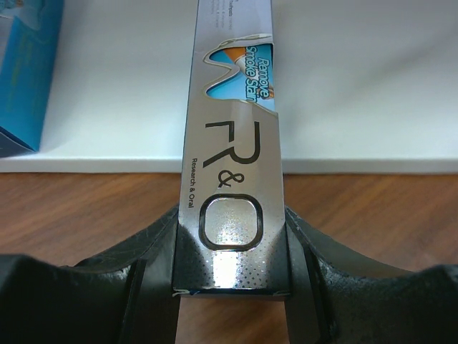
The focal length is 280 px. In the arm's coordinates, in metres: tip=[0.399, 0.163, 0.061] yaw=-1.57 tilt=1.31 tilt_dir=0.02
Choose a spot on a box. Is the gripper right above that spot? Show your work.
Box: at (29, 21)
Spot straight below the gripper: (232, 210)
Gap right in the picture ≈ -0.141 m
Gap up in the picture ≈ 0.132 m
Picture right, in the arm's axes = (cos(yaw), sin(yaw)) = (cos(-1.57), sin(-1.57)) = (0.001, -1.000)
Picture up, in the arm's axes = (-sin(yaw), cos(yaw)) = (1.000, 0.001)
Move = gap right × picture right + gap up × picture up = -0.141 × (0.001, -1.000) + 0.132 × (1.000, 0.001) = (0.132, 0.141) m
Goal = tip + move = (0.399, 0.163) + (0.132, 0.141) = (0.531, 0.304) m
Distance to move = √(0.132² + 0.141²) = 0.193 m
Lined up (within 0.02 m)? 0.193 ≥ 0.02, so no
